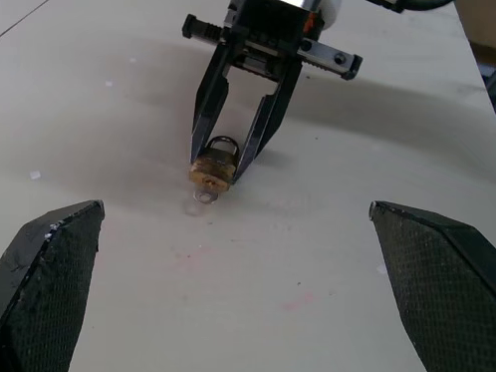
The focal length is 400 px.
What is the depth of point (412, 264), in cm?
8.4
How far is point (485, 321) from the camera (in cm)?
6.2
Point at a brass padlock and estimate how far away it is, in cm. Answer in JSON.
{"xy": [213, 170], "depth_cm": 21.2}
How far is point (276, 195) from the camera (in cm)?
21.3
